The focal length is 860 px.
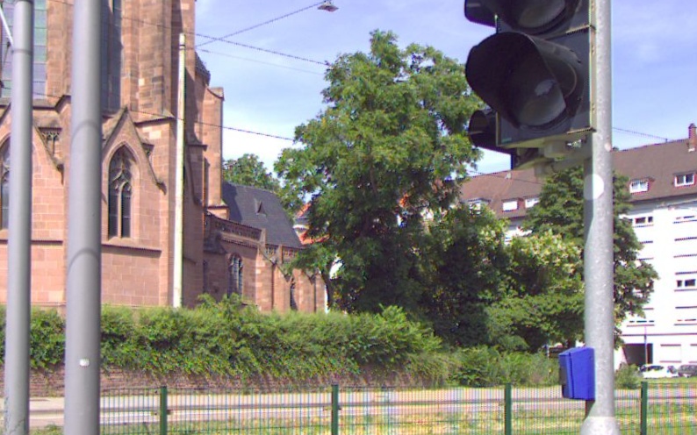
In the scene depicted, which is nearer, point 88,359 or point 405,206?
point 88,359

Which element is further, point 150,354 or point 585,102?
point 150,354

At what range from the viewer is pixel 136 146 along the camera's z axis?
38.0 meters

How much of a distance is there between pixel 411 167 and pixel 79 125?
1503 inches

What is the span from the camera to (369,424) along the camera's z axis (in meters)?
18.0

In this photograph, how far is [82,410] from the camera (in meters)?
7.49

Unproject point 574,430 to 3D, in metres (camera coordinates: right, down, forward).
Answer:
(0.86, 0.78, 3.32)

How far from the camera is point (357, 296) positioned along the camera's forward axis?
44768 millimetres

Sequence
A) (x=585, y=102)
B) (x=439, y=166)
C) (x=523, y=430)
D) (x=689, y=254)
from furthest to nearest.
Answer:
(x=689, y=254) > (x=439, y=166) > (x=523, y=430) > (x=585, y=102)

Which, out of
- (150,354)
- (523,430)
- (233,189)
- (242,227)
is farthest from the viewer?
(233,189)

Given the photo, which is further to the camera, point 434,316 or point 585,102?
point 434,316

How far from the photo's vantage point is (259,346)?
33277mm

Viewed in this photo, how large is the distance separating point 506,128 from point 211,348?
97.5 ft

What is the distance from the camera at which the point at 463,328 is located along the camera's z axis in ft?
161

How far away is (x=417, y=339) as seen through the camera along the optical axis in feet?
132

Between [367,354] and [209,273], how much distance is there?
19117 millimetres

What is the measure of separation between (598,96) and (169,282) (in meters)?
30.6

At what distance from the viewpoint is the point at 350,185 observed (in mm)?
42259

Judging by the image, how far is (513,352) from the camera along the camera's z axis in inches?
1796

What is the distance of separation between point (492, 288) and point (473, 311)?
166cm

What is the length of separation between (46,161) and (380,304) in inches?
612

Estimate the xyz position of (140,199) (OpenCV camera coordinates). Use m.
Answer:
(-9.23, -0.80, 37.77)

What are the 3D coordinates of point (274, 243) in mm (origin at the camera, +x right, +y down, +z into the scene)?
(-5911, 1955, 68360)
